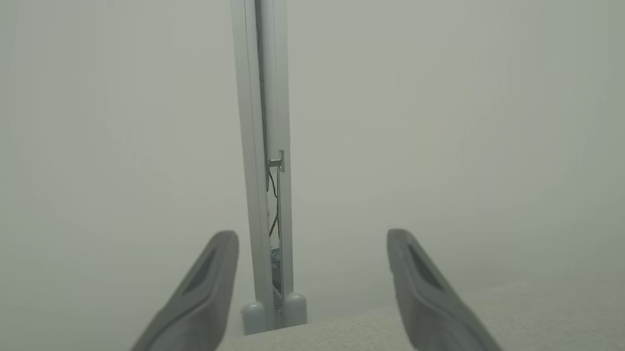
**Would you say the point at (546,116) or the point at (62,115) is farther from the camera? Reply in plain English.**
Looks like the point at (546,116).

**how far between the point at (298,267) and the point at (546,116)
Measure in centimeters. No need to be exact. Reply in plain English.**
52 centimeters or so.

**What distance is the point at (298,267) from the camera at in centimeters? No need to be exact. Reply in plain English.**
Close to 64 centimeters.

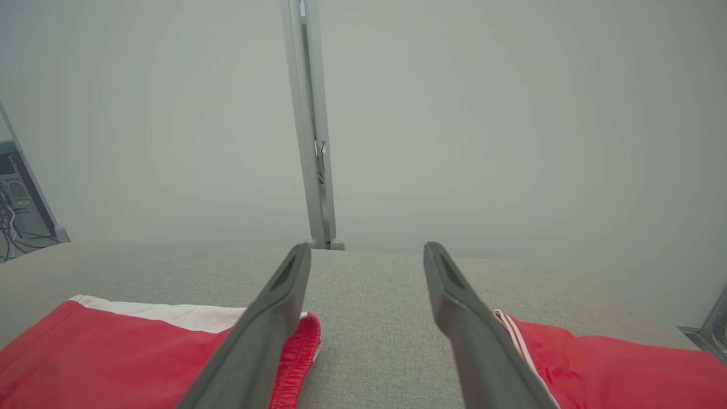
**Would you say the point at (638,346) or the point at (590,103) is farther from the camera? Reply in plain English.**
Looks like the point at (590,103).

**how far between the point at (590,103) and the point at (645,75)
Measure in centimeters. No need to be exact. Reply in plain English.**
10 centimeters or so.

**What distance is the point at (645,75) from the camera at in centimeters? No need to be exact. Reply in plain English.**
Close to 48 centimeters.

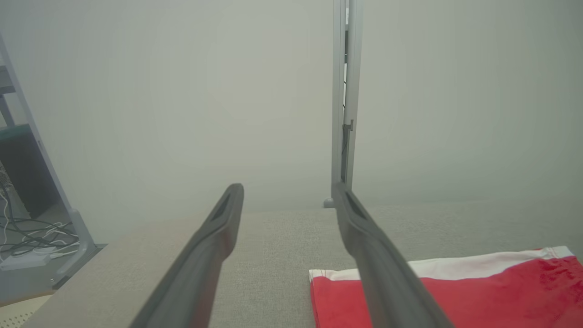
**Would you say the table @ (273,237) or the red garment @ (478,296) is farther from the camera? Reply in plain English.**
Looks like the table.

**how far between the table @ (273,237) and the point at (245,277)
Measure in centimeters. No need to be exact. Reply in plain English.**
9 centimeters or so.

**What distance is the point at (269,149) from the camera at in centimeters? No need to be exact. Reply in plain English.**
Close to 68 centimeters.

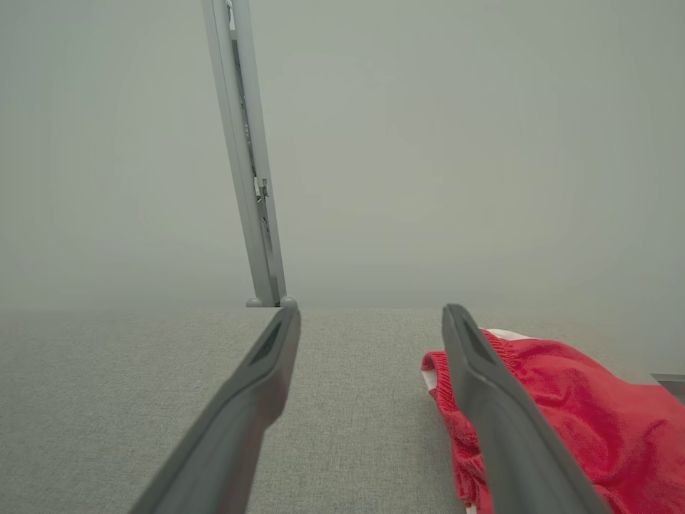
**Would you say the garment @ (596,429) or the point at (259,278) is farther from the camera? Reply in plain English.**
Looks like the point at (259,278).

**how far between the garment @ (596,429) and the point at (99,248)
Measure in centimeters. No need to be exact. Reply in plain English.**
91 centimeters or so.

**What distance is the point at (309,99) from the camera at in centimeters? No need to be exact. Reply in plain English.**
Close to 64 centimeters.

